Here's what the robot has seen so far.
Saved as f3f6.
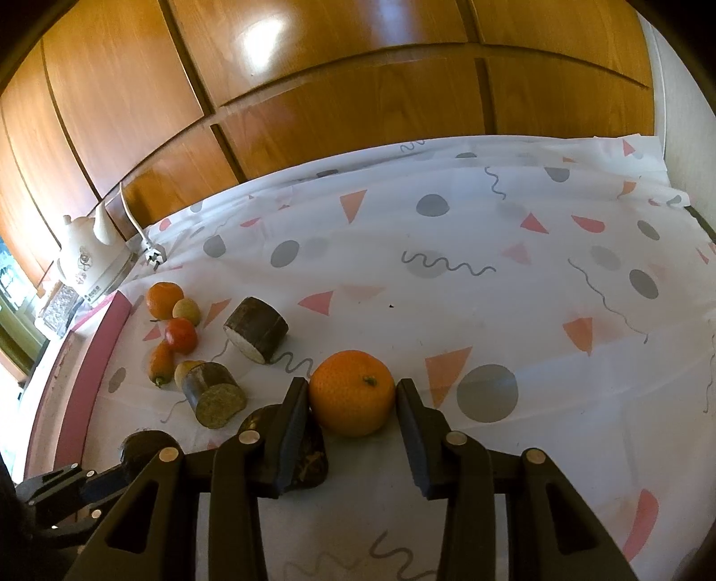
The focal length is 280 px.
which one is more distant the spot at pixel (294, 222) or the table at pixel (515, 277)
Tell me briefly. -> The spot at pixel (294, 222) lies farther out.
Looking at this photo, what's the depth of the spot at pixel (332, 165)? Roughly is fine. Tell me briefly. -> Close to 0.34 meters.
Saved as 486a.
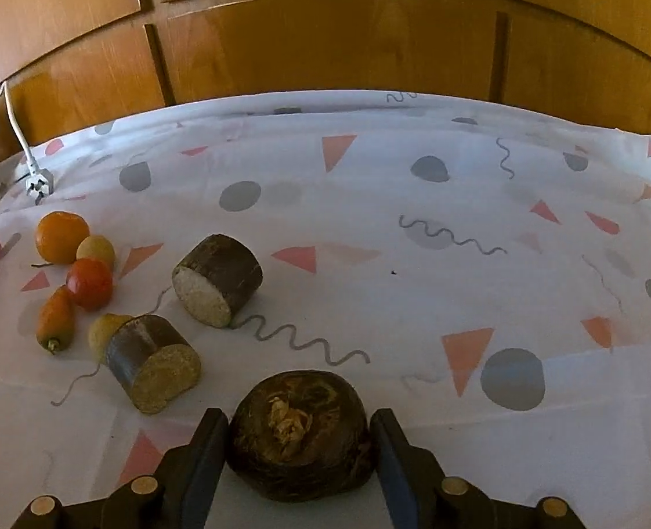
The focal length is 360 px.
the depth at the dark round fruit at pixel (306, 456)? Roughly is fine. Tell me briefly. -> Around 0.09 meters.
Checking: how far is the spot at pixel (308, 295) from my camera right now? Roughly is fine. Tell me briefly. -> It's roughly 0.17 meters from the lens.
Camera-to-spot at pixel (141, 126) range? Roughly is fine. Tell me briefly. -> The spot at pixel (141, 126) sits about 0.36 meters away.
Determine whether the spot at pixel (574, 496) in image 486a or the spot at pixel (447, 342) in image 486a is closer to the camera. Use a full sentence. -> The spot at pixel (574, 496) in image 486a is nearer the lens.
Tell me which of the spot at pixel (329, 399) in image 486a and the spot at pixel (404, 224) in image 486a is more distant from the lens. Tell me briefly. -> The spot at pixel (404, 224) in image 486a is more distant.
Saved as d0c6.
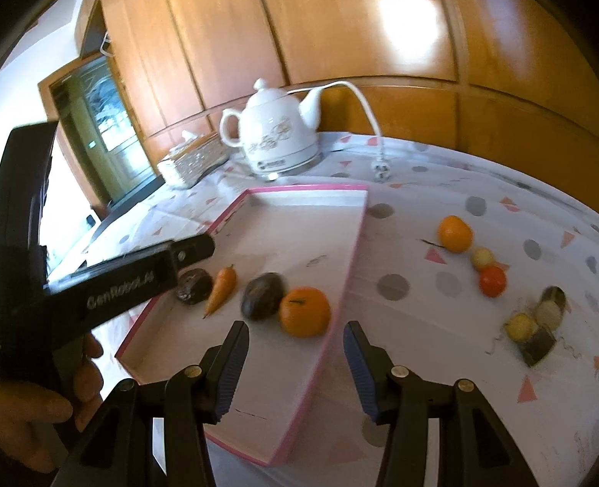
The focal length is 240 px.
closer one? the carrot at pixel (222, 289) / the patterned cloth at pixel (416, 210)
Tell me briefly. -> The carrot, it seems.
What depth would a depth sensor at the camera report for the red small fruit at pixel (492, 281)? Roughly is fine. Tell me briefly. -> 0.16 meters or so.
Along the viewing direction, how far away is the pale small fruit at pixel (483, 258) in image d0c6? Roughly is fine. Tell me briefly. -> 0.18 meters from the camera.
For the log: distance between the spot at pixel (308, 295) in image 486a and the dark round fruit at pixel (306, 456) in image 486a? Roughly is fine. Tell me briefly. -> I'd say 0.09 meters.
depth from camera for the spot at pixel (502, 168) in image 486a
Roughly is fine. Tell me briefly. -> 0.25 meters.
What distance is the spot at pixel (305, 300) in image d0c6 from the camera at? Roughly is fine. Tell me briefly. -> Depth: 0.17 meters.
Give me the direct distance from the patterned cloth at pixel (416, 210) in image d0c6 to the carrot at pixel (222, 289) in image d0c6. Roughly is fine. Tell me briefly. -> That's roughly 0.24 meters.
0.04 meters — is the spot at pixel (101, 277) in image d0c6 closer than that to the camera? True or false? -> False
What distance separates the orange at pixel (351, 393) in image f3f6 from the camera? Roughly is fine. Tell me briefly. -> Its depth is about 0.11 meters.
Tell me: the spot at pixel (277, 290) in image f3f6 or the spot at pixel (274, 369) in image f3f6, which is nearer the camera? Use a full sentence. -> The nearer one is the spot at pixel (274, 369) in image f3f6.
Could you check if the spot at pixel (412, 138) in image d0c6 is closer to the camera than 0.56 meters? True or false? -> True
